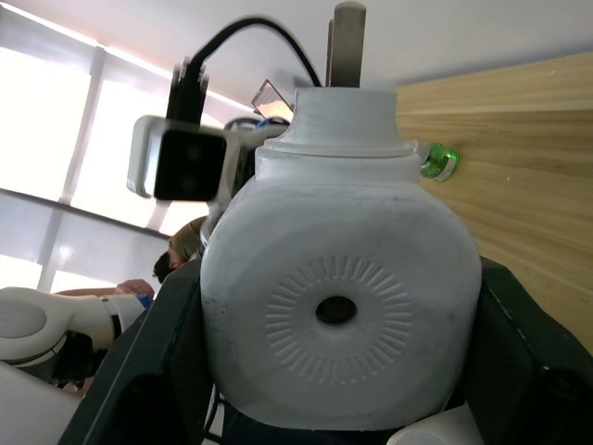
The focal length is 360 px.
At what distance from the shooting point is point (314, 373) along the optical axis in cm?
7.8

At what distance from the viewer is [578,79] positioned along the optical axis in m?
0.311

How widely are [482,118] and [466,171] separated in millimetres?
64

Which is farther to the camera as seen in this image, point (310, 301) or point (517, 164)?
point (517, 164)

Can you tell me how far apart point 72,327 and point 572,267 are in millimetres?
393

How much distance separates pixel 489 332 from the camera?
0.070 metres

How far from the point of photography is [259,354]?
7.6 cm

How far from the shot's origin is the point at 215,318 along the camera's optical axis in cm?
7.3

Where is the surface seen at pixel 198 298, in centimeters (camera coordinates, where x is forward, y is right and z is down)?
(7.5, -2.0, 1.6)

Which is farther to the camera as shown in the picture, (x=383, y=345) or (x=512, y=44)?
(x=512, y=44)

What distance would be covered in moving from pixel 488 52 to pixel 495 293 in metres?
0.429

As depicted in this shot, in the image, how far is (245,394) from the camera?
78 mm

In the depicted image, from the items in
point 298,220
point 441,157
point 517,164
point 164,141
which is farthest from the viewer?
point 441,157

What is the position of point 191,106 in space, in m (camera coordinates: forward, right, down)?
(0.199, -0.058, -0.065)

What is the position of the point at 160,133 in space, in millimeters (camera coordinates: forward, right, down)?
(188, -71, -46)

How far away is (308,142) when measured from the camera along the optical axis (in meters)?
0.073

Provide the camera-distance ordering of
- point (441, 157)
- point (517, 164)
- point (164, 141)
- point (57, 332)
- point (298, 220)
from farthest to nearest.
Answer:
point (441, 157) → point (517, 164) → point (57, 332) → point (164, 141) → point (298, 220)

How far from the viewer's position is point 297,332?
0.075m

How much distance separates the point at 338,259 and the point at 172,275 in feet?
0.126

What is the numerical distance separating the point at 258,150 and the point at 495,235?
0.328 metres

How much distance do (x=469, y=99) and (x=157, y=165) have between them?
0.399 meters

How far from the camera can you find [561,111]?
31.6 cm

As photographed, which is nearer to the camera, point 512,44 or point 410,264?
point 410,264
